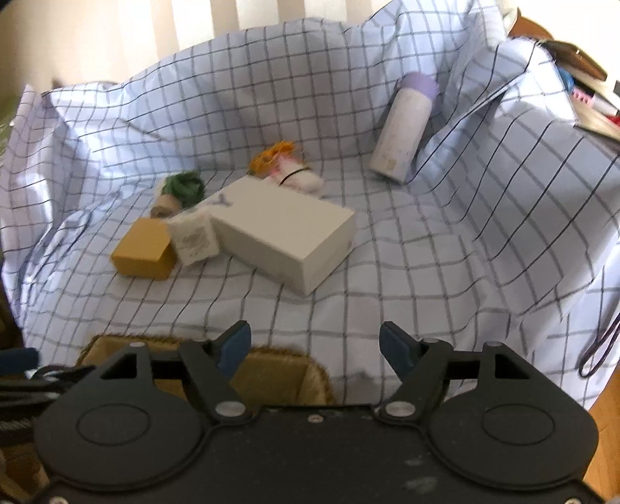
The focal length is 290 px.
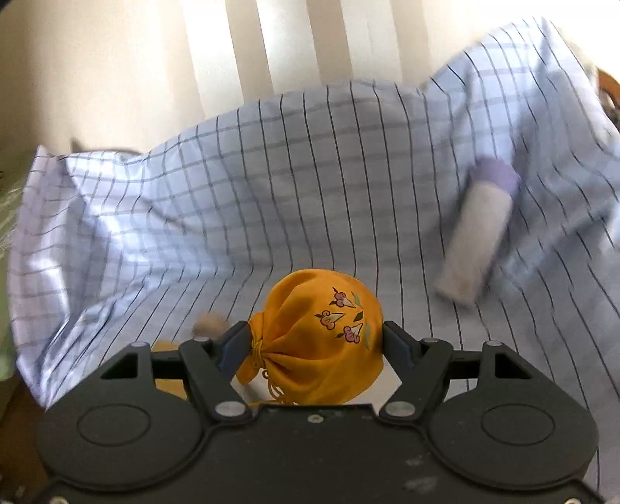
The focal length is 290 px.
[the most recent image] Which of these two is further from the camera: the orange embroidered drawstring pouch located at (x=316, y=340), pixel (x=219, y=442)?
orange embroidered drawstring pouch located at (x=316, y=340)
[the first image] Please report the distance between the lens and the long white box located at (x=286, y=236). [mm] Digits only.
278
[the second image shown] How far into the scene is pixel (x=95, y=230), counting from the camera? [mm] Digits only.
434
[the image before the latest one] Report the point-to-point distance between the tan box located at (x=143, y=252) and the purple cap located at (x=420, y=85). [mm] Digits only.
456
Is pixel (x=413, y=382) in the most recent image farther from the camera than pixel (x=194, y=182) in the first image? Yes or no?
no
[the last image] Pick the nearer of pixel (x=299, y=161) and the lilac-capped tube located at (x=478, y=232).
lilac-capped tube located at (x=478, y=232)
